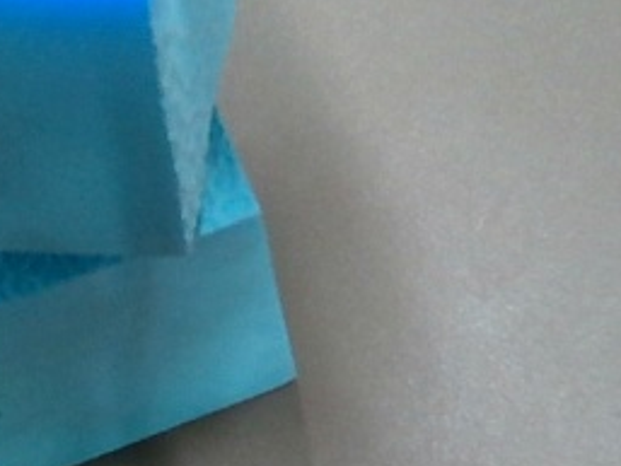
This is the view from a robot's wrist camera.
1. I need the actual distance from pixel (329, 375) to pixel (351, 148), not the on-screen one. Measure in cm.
5.5
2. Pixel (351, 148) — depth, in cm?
21.4
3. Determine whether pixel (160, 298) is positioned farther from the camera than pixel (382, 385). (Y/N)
N.
